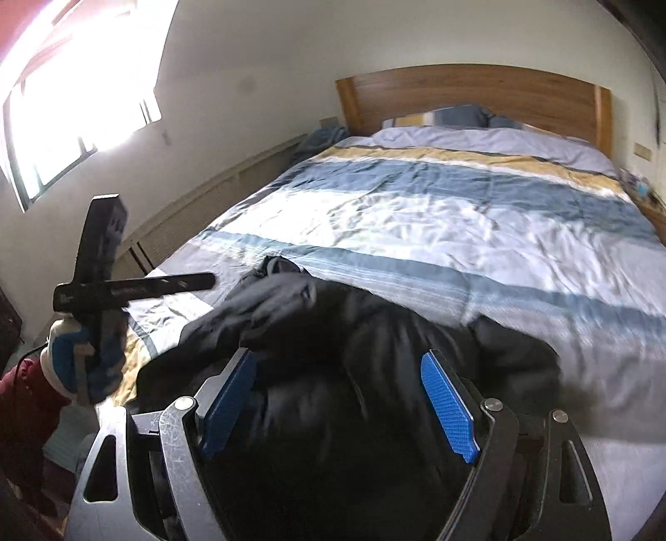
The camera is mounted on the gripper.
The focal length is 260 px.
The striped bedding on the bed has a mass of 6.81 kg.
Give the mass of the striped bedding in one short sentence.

The striped bedding has a mass of 6.81 kg.

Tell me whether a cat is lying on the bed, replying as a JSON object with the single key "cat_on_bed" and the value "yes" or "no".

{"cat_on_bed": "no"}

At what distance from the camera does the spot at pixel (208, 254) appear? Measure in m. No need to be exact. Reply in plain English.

That's 0.71 m.

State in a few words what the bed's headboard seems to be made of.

Brown wood

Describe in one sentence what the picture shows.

A bedroom with a bed covered in striped bedding and a black puffy item at its near edge, seen past a gripper's two blue-padded jaws, with a gloved hand holding another black device on the left.

